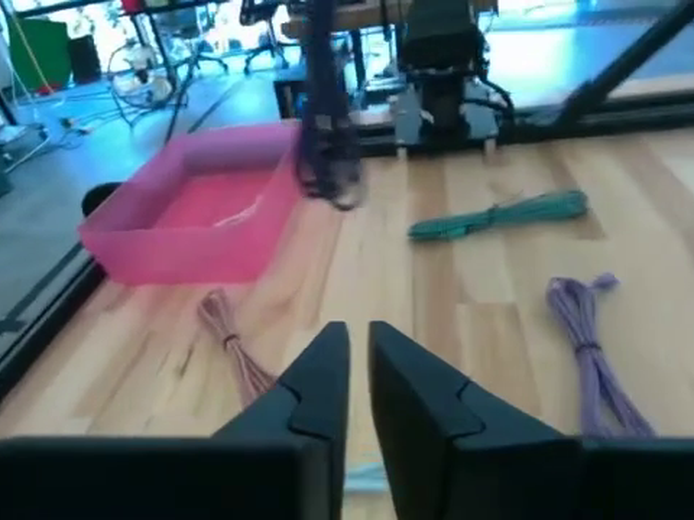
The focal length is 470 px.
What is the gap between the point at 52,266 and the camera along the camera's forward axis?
220.7 centimetres

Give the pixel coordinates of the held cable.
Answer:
[321, 122]

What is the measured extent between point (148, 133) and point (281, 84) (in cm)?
171.2

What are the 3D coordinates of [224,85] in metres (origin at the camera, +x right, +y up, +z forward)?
(-1.119, 1.588, 4.212)

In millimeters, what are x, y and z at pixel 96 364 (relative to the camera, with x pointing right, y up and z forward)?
(-214, -89, 383)

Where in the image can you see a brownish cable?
(234, 340)

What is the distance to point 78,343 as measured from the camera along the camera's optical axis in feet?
1.34

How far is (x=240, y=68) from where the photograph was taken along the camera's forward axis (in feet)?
14.68

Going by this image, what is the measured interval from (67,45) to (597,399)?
5.22 metres

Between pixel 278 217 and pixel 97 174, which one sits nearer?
pixel 278 217

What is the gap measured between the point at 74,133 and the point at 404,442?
4735 mm

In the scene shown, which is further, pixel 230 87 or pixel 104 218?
pixel 230 87

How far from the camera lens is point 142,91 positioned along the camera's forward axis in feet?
14.01

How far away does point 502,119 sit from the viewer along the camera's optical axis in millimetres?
607

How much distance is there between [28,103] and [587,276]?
513.9 cm

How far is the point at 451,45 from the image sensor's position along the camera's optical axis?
0.54 metres

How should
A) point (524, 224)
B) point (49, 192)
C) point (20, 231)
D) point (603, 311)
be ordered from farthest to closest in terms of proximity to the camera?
1. point (49, 192)
2. point (20, 231)
3. point (524, 224)
4. point (603, 311)

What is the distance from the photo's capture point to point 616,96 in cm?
61.7

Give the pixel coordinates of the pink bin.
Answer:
(206, 217)

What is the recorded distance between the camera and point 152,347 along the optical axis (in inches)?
15.33
